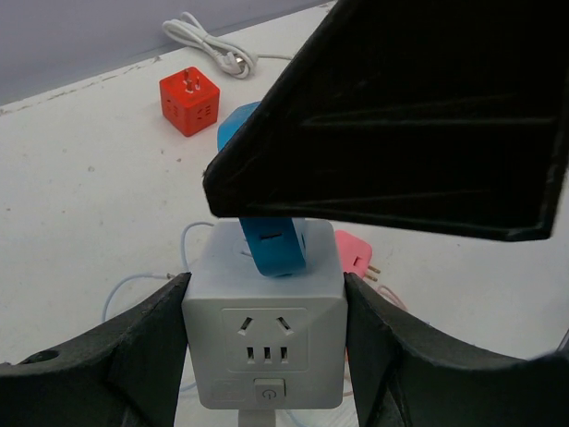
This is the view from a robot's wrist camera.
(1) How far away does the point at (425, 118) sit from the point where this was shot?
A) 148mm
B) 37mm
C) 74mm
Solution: C
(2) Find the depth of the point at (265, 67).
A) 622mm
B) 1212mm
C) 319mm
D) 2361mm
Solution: A
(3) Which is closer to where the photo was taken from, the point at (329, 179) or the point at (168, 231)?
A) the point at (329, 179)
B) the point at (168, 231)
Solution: A
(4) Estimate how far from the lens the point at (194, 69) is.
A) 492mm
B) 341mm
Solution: A
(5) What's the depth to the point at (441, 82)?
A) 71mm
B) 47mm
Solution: A
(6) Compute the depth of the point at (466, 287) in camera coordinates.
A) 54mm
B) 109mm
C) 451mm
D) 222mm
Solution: C
